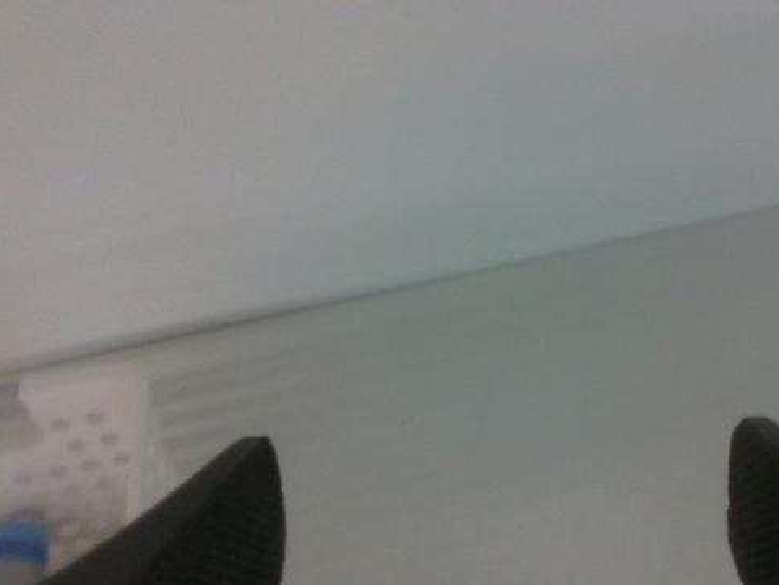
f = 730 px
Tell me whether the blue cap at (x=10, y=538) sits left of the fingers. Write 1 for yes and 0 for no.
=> 1
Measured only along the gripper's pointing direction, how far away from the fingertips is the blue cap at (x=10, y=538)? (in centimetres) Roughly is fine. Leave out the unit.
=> 18
